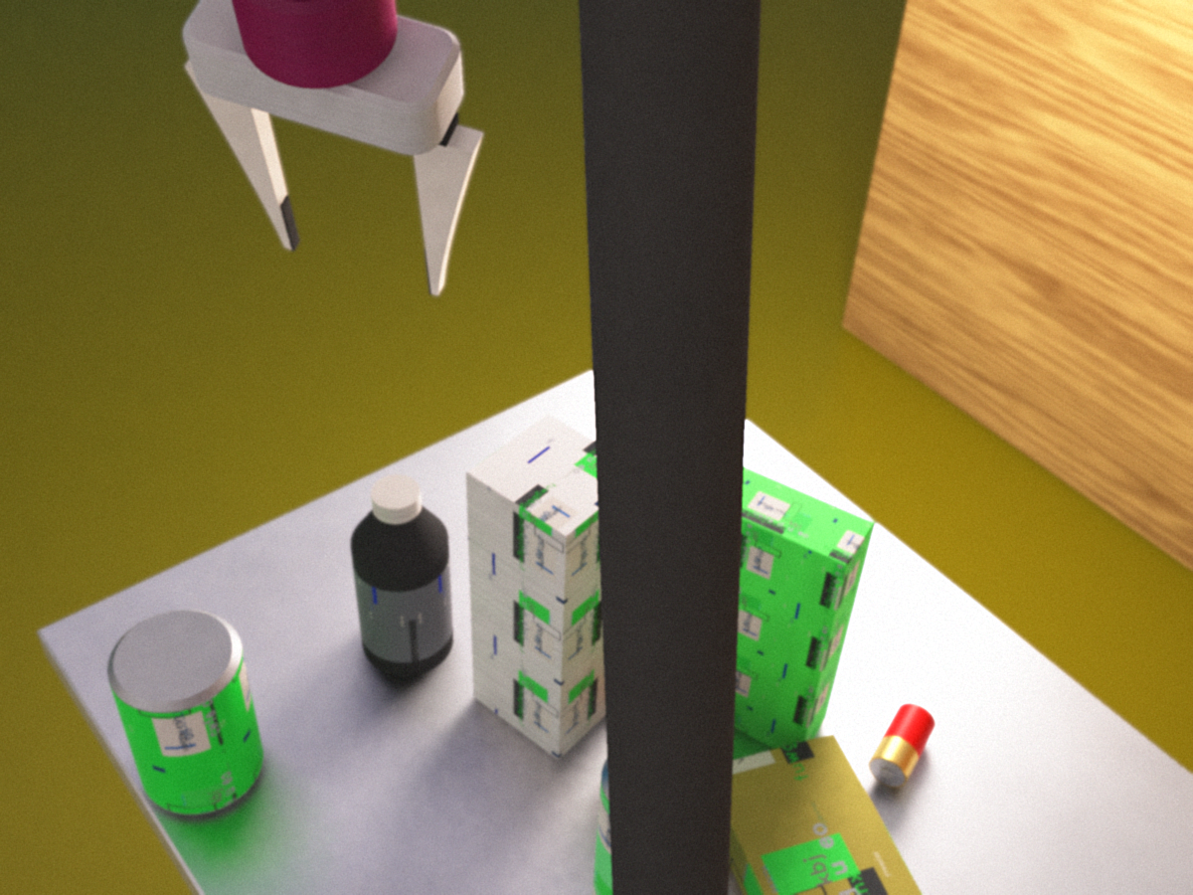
Input: Estimate the distance from the camera to the battery seen at column 902, row 745.
Output: 856 millimeters
Input: Please determine how far apart the spot at column 976, row 231 and the can seen at column 187, row 710 are.
Output: 1654 millimeters
Input: Guess how far the spot at column 164, row 108 is from the lens.
Output: 2934 millimeters
Input: The bottle seen at column 403, row 581 — depth?
Output: 848 millimeters
Input: How far away from the viewer does the spot at column 630, row 87 sit?
Output: 305 millimeters
Input: please estimate depth for the can seen at column 187, row 710
Output: 760 millimeters
